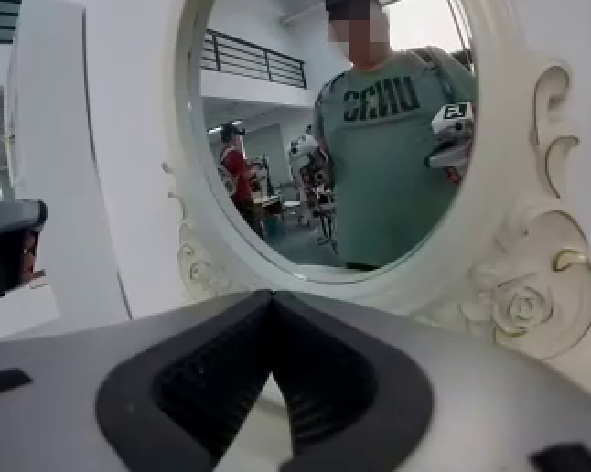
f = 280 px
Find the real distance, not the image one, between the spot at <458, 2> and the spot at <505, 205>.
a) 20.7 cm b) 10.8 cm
a)

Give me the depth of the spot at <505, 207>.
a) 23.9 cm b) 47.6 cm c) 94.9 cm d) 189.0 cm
a)

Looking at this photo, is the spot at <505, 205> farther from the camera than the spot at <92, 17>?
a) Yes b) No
b)

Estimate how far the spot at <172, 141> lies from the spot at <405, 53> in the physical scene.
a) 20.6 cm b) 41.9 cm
b)

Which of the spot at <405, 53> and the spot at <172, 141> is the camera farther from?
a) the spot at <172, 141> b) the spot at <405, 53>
a)

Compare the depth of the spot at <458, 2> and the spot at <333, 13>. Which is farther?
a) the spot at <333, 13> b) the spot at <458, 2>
a)

